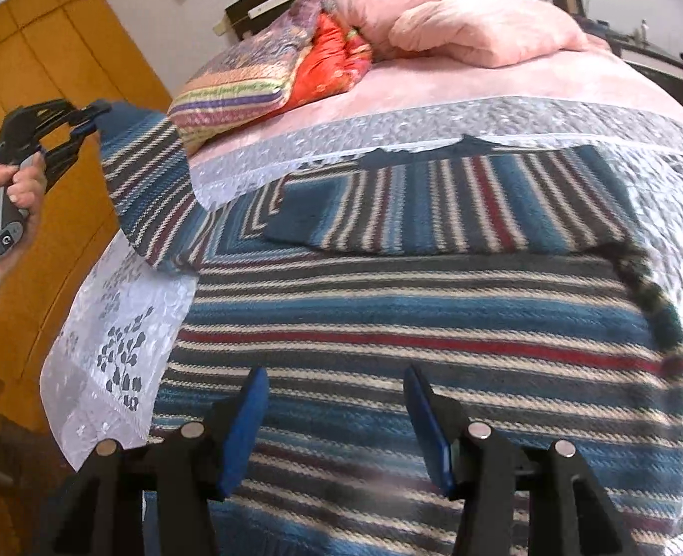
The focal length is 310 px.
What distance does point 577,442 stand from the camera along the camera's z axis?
125mm

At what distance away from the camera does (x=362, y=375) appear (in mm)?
219

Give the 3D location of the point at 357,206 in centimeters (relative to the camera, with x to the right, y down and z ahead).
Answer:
(1.8, -8.0, 33.6)

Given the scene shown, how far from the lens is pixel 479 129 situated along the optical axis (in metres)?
0.385

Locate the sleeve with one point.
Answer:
(146, 169)

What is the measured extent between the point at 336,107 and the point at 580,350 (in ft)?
2.255

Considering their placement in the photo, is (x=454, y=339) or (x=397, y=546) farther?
(x=454, y=339)

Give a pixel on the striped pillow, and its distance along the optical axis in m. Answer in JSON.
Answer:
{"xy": [246, 79], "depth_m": 0.635}

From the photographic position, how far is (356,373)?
0.222m

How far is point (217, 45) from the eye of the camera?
1510mm

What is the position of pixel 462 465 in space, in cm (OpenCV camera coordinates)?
(3.1, 4.7, 6.2)

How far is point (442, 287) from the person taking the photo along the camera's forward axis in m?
0.241

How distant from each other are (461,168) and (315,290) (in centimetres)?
21.5

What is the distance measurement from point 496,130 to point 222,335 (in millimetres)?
454

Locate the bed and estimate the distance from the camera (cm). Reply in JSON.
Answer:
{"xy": [436, 119], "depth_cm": 44.6}

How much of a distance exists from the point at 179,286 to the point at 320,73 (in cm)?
64.8

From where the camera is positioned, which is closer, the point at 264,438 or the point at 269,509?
the point at 269,509

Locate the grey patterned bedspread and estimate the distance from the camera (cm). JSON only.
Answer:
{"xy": [111, 329], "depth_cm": 44.7}

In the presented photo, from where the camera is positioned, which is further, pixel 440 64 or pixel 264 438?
pixel 440 64

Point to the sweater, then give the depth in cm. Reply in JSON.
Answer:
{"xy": [411, 319], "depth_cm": 23.4}

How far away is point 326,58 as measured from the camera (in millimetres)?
699

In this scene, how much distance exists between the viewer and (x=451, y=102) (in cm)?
47.3
